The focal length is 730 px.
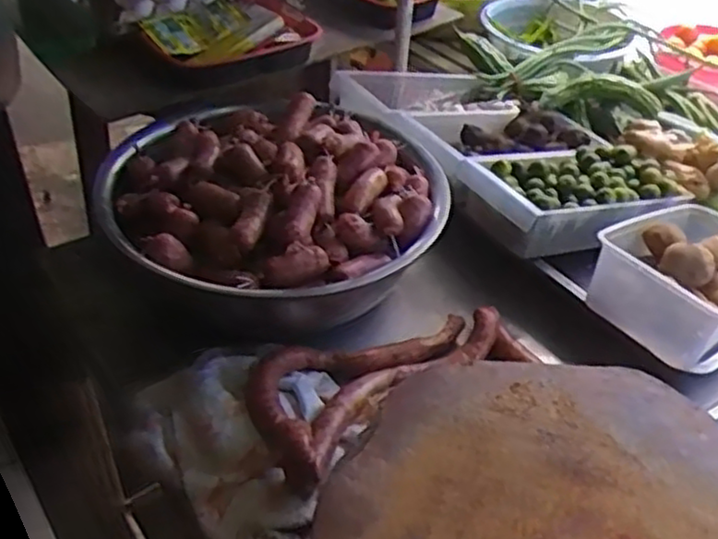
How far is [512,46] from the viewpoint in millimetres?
1235

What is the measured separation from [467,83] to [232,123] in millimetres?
393

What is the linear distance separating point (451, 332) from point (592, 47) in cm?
65.0

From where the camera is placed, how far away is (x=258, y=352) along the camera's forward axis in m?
0.75

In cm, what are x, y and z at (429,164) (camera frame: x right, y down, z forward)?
(8.1, -12.0, 84.2)

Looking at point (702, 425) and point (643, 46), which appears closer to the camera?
point (702, 425)

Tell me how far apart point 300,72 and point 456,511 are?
65.8 centimetres

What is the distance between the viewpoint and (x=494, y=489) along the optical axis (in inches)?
22.04

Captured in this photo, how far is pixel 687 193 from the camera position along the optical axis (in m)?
0.92

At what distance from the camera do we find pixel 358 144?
2.640 feet

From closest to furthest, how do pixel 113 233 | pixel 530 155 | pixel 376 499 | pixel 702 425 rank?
pixel 376 499, pixel 702 425, pixel 113 233, pixel 530 155

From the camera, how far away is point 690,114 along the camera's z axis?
1.12m

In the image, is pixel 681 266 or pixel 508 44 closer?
pixel 681 266

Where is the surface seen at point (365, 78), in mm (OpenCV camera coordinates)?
(10, -273, 1054)

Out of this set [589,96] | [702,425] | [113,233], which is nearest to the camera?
[702,425]

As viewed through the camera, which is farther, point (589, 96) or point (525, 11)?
point (525, 11)

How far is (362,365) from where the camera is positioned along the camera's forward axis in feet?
2.49

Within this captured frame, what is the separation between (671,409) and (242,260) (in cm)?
40.8

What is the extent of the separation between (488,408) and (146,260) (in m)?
0.35

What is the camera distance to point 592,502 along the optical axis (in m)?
0.55

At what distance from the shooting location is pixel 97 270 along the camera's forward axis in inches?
35.47

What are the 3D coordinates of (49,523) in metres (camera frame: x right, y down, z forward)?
(-0.625, 0.513, 1.483)

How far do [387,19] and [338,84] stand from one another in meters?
0.15
